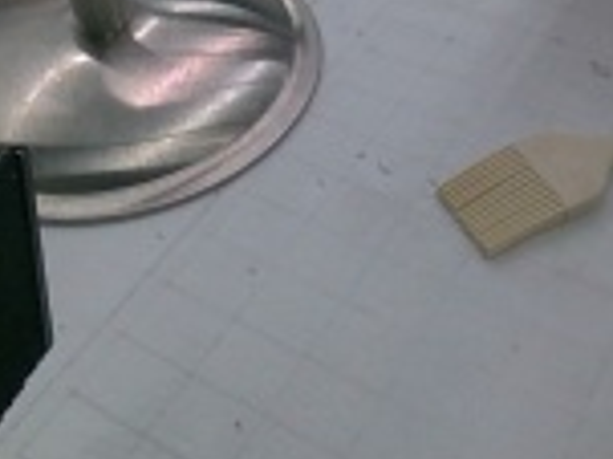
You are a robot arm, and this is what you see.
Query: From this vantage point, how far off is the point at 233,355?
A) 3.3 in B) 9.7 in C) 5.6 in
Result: B
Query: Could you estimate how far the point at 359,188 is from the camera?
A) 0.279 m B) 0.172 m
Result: A
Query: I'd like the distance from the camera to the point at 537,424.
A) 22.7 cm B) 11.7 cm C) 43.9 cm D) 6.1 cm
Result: A
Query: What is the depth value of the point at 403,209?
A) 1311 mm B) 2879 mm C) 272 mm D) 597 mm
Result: C
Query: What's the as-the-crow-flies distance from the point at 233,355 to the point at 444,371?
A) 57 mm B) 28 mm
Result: A
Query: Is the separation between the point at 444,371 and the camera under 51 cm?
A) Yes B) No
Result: A
